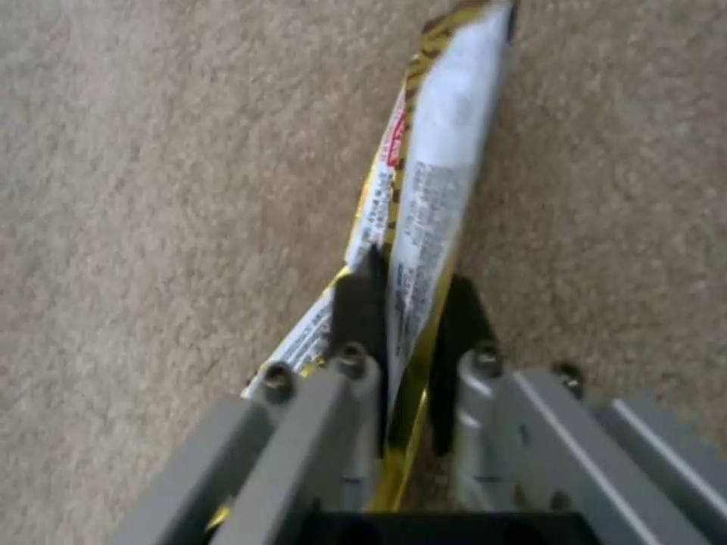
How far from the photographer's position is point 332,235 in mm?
159

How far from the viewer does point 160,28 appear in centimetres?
21.0

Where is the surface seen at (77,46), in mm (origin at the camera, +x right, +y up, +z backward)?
(-175, 103, -224)

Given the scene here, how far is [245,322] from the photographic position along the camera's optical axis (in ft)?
0.524

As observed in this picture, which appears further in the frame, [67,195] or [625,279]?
[67,195]

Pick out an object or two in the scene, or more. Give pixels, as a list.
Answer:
- yellow wrapper (432, 198)

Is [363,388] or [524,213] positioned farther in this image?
[524,213]

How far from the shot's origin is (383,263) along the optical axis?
0.120m

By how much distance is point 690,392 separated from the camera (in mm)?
118

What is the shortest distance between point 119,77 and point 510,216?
219mm

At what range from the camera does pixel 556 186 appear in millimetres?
142

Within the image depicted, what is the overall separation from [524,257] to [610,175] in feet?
0.130

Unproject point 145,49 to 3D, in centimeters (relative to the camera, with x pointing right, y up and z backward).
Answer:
(-12.6, 9.6, -21.0)

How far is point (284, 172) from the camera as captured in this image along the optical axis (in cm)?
17.1

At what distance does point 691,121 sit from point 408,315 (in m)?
0.122

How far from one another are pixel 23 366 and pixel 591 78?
0.278 metres

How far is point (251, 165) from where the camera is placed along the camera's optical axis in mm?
176

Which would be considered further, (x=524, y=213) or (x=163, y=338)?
(x=163, y=338)
